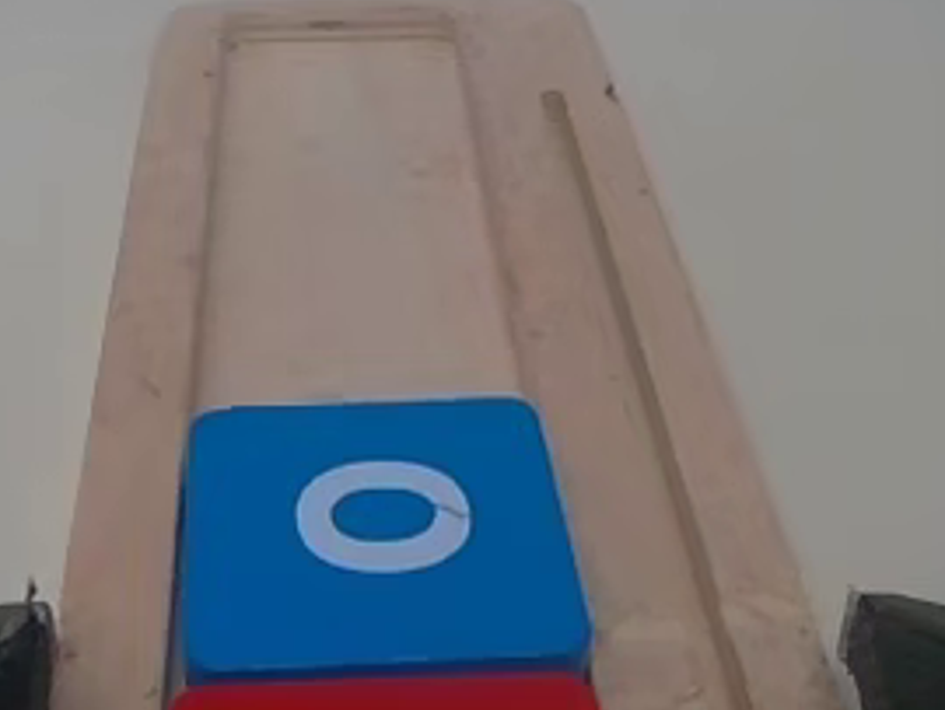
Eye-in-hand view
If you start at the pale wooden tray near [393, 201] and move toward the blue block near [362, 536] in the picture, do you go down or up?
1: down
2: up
1
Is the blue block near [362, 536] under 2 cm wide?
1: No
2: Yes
1
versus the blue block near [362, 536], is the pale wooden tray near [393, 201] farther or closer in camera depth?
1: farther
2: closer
1
